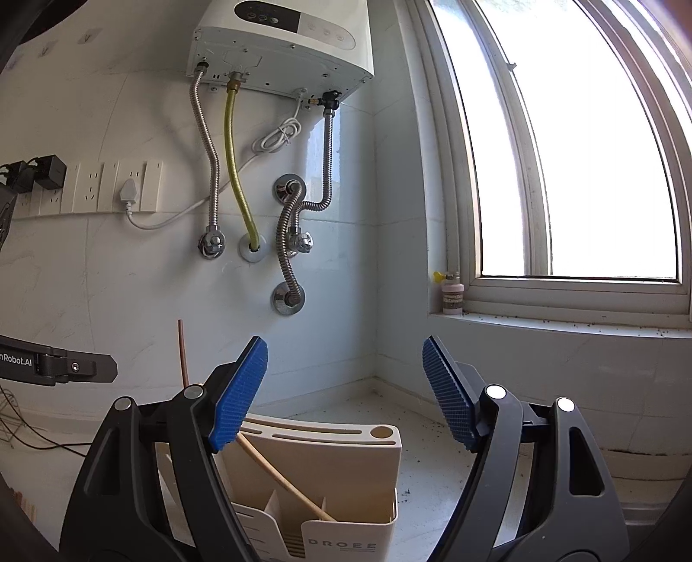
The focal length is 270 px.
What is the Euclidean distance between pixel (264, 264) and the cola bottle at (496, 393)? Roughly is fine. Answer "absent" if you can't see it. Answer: absent
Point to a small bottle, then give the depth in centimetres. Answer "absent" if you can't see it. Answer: (453, 295), 46 centimeters
